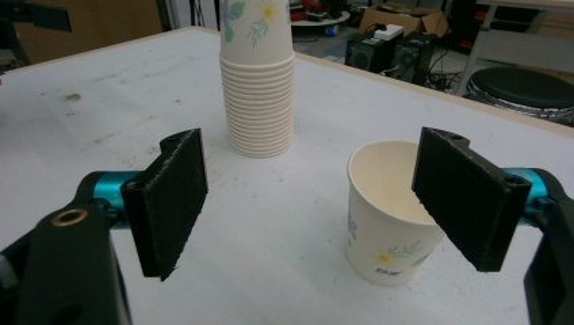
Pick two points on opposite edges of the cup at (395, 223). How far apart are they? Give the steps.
True size ~ 9.6 cm
Edges: (395, 141), (395, 285)
Apparent size = 285 - 141 = 144 px
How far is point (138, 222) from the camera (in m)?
0.07
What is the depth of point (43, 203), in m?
0.26
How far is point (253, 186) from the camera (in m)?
0.28
